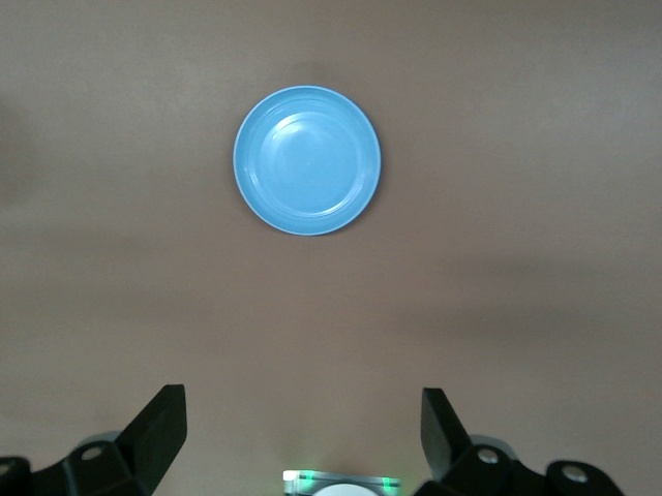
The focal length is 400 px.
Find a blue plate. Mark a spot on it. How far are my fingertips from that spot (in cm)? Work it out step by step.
Where the fingertips would meet: pixel (307, 395), depth: about 16.4 cm
Blue plate: pixel (306, 145), depth: about 54.9 cm
Ahead = object depth - fingertip depth = 54.9 - 16.4 = 38.5 cm
Right of the fingertips: about -2.6 cm
Down from the fingertips: about -20.3 cm
Total distance = sqrt(ahead^2 + right^2 + down^2) = sqrt(38.5^2 + (-2.6)^2 + (-20.3)^2) = 43.6 cm
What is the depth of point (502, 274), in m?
0.580
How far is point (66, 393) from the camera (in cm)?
66.7
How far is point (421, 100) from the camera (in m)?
0.534
